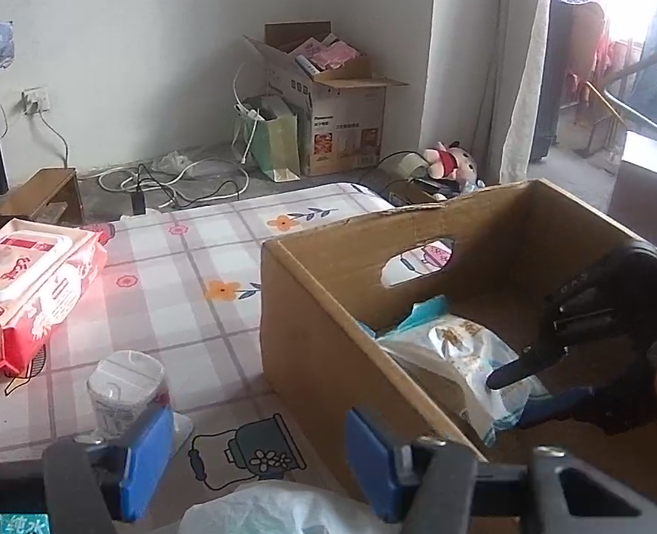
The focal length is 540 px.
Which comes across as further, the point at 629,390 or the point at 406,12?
the point at 406,12

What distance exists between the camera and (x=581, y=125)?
95.30 inches

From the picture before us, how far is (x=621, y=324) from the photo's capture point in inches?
11.53

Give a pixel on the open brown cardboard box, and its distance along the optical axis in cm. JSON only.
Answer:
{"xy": [311, 331], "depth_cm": 31.4}

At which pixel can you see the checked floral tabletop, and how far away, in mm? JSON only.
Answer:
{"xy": [179, 294], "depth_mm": 486}

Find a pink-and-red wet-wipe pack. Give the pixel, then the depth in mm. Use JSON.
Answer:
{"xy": [12, 294], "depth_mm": 379}

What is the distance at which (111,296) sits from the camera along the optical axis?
476 millimetres

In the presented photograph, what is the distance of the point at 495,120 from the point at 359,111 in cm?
46.5

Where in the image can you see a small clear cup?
(126, 388)

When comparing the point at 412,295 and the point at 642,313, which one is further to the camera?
the point at 412,295

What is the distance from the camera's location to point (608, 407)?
1.075 ft

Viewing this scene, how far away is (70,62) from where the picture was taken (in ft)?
5.284

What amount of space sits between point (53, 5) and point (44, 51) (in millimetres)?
164

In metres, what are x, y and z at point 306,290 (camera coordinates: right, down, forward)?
(-0.012, 0.013, 0.307)

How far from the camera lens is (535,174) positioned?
2.056m

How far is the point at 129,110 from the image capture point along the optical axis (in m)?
1.803

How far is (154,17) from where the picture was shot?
5.488 feet

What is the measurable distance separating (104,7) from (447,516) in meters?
1.915

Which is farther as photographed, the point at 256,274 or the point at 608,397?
the point at 256,274

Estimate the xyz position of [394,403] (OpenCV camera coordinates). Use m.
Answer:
(0.032, 0.064, 0.252)

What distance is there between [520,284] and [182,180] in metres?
1.450
